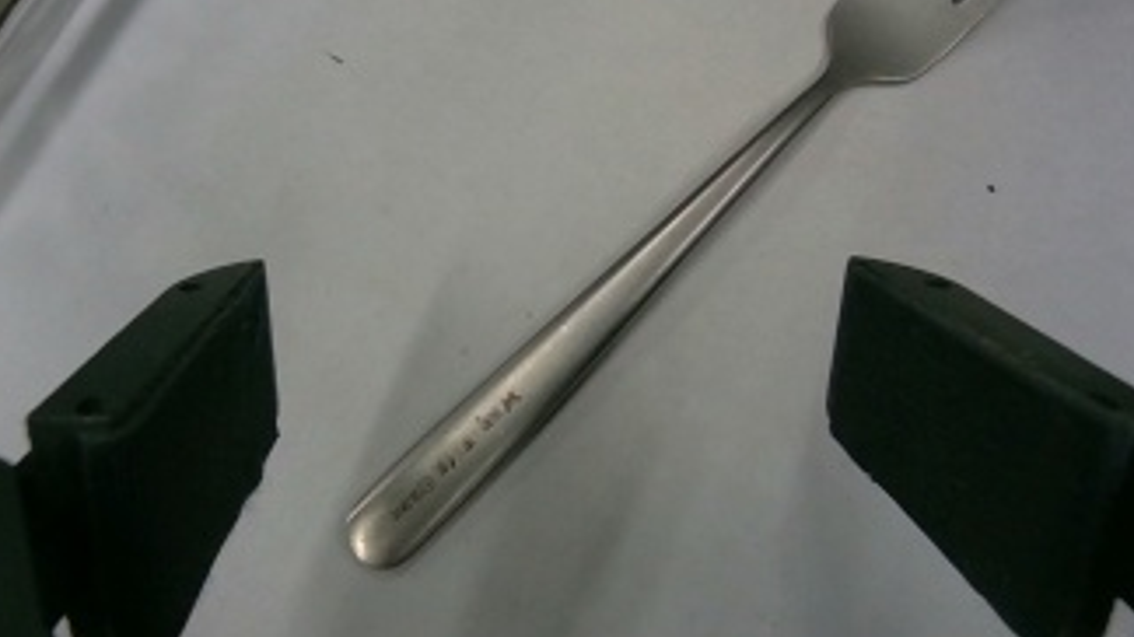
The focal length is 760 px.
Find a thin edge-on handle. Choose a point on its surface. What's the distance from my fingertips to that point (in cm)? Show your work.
Where the fingertips would meet: pixel (558, 299), depth ≈ 11.4 cm
Thin edge-on handle: pixel (446, 467), depth ≈ 13.4 cm
Forward = object depth - fingertip depth = 13.4 - 11.4 = 2.0 cm
Right of the fingertips ≈ -1.8 cm
Down from the fingertips ≈ 3.1 cm
Total distance = sqrt(forward^2 + right^2 + down^2) = sqrt(2.0^2 + (-1.8)^2 + 3.1^2) = 4.1 cm
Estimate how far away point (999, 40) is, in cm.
15.7
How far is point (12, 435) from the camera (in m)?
0.138
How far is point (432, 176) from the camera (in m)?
0.151
